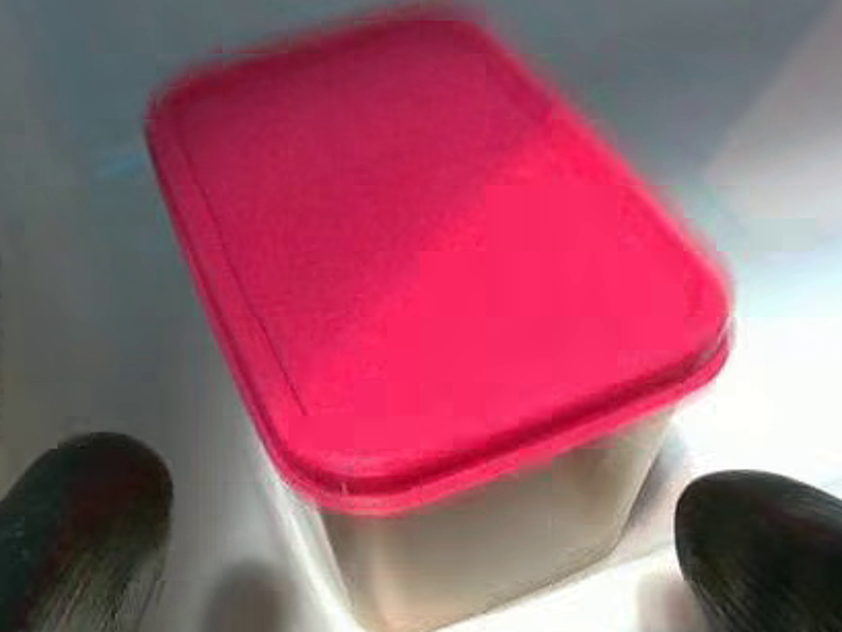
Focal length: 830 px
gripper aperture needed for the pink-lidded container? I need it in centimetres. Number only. 5.5
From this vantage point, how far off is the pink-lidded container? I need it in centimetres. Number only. 9.9
